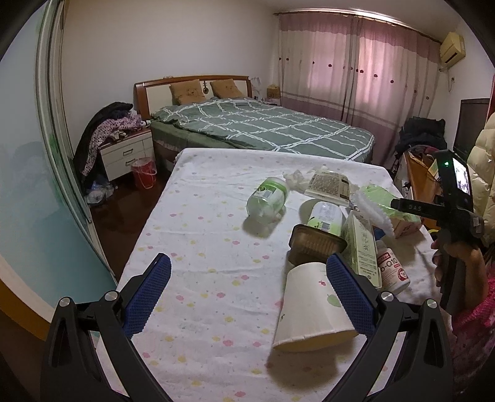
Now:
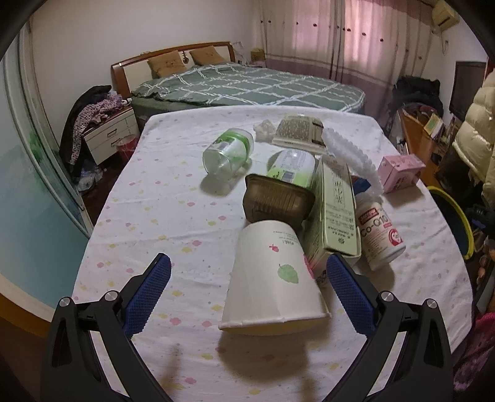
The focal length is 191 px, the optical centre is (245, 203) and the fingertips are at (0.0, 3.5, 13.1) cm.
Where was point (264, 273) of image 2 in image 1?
[317, 300]
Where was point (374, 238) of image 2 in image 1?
[387, 276]
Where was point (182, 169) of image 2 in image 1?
[223, 208]
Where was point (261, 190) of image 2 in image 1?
[308, 237]
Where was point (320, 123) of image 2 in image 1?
[347, 180]
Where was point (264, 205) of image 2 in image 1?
[311, 250]
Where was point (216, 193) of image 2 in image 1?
[258, 234]
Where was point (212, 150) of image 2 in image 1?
[257, 196]
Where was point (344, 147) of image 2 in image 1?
[370, 207]
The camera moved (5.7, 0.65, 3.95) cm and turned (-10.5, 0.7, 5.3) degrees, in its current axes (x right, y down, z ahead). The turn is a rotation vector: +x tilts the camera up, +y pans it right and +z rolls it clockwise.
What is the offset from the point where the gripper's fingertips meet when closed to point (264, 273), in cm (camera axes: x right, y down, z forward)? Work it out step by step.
Same point in image 1: (317, 300)
Lens distortion: too large to triangulate
Depth by eye ~ 12.2 cm
Right of the camera ~ 1.3 cm
Down from the camera ~ 4.7 cm
From the fingertips = (right, down, depth) - fingertips = (1.3, 4.7, 12.2) - (0.0, 3.5, 13.1) = (1.3, 1.2, -0.9) cm
Between the fingers? yes
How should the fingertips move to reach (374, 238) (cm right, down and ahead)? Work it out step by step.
Same point in image 1: (387, 276)
Lens distortion: too large to triangulate
Depth by eye ~ 15.8 cm
Right of the camera ~ 13.1 cm
Down from the camera ~ 3.5 cm
From the fingertips = (right, down, depth) - fingertips = (13.1, 3.5, 15.8) - (0.0, 3.5, 13.1) = (13.1, 0.0, 2.7) cm
Between the fingers? no
